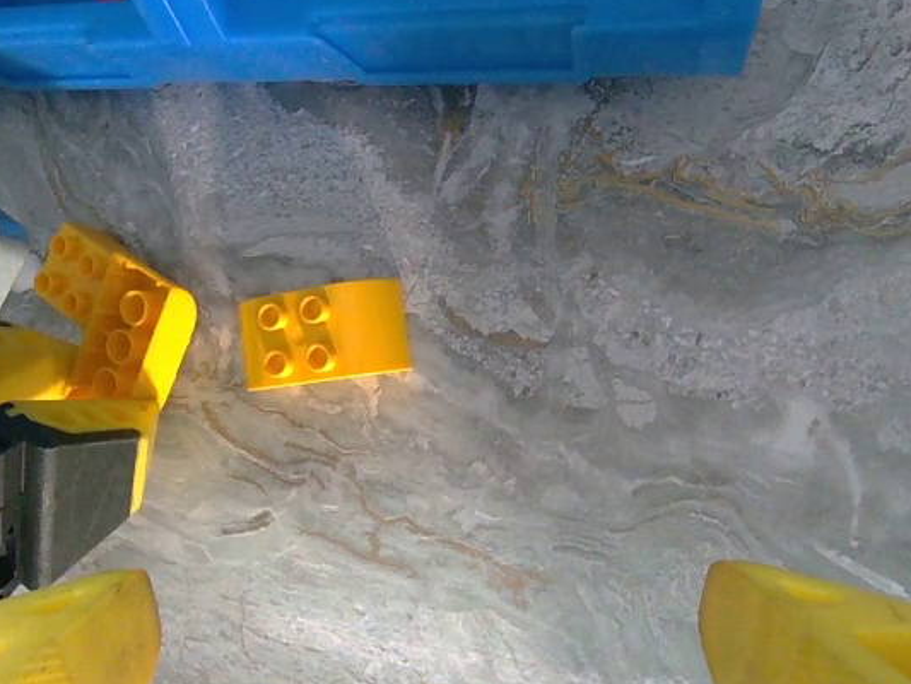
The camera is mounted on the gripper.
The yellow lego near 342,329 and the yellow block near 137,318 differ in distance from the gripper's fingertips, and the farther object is the yellow block.
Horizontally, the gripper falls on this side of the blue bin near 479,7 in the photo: left
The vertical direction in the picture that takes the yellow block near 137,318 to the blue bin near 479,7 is up.
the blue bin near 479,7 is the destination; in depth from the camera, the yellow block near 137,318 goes closer
